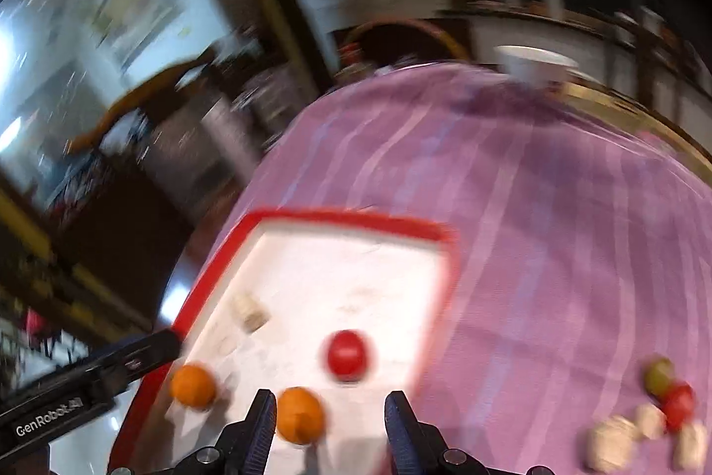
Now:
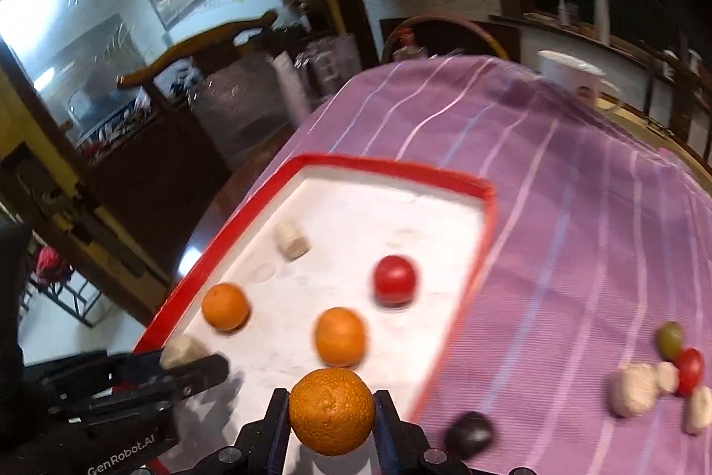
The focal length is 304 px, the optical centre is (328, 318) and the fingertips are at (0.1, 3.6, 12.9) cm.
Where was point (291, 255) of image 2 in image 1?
[251, 326]
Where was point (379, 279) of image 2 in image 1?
[331, 357]
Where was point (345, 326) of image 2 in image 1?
[303, 408]
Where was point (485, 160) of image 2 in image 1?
[442, 191]
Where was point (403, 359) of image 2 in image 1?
[359, 437]
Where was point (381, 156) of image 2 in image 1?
[331, 206]
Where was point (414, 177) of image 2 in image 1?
[368, 225]
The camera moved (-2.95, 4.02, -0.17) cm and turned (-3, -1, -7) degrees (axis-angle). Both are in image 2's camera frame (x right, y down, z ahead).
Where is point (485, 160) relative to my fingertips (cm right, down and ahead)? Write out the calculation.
Same point in image 1: (442, 191)
Lens distortion: too large to triangulate
Estimated depth ≈ 23.2 cm
Right of the camera ≈ 14.9 cm
Down from the camera ≈ -15.0 cm
Offset = (right, down, depth) - fingertips = (14.9, -15.0, 23.2) - (0.1, 3.6, 12.9) = (14.8, -18.6, 10.3) cm
Between the fingers? no
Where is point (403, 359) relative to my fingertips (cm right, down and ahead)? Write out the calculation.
Same point in image 1: (359, 437)
Lens distortion: too large to triangulate
Estimated depth ≈ 17.8 cm
Right of the camera = (x - centre x) · depth / focal length = (403 - 328) · 17.8 / 304 = 4.4 cm
Down from the camera = (y - centre y) · depth / focal length = (359 - 318) · 17.8 / 304 = 2.4 cm
Offset = (right, down, depth) - fingertips = (4.4, 2.4, 17.8) - (0.1, 3.6, 12.9) = (4.3, -1.2, 4.9) cm
Between the fingers? no
